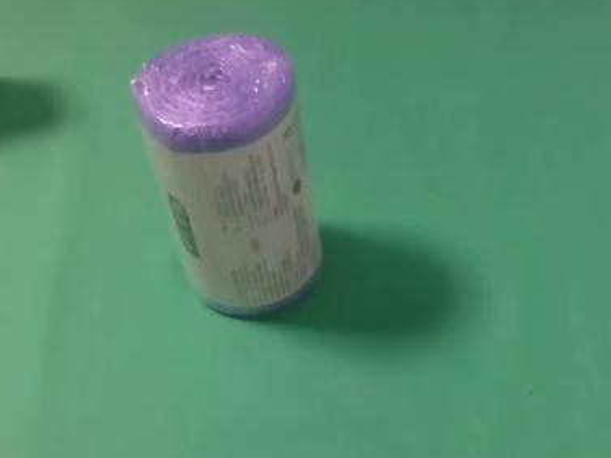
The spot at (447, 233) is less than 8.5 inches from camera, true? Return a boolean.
false
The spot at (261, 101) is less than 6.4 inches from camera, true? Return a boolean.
false
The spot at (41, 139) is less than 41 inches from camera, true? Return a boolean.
true
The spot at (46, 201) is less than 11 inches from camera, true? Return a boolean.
false
